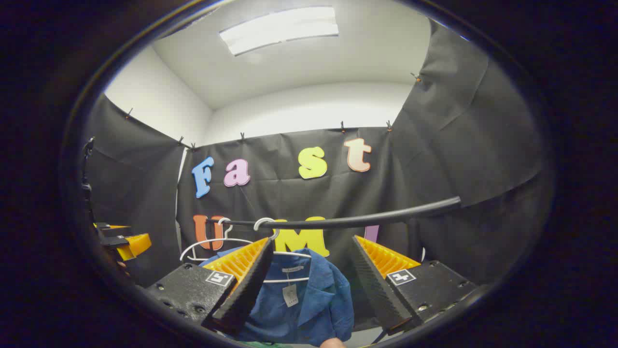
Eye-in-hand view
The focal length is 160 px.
farther target (the garment located at (x=285, y=263), the surface at (x=282, y=244)): the surface at (x=282, y=244)
farther target (the surface at (x=322, y=135), the surface at (x=230, y=218)): the surface at (x=322, y=135)
farther target (the surface at (x=190, y=188), the surface at (x=245, y=261)): the surface at (x=190, y=188)
farther target (the surface at (x=276, y=112), the surface at (x=282, y=268)): the surface at (x=276, y=112)
distance the surface at (x=276, y=112) to the garment located at (x=285, y=263): 192.9cm
the surface at (x=230, y=218) / the surface at (x=190, y=188) distance: 39.8cm
distance the surface at (x=282, y=268) to the surface at (x=322, y=135): 93.6cm
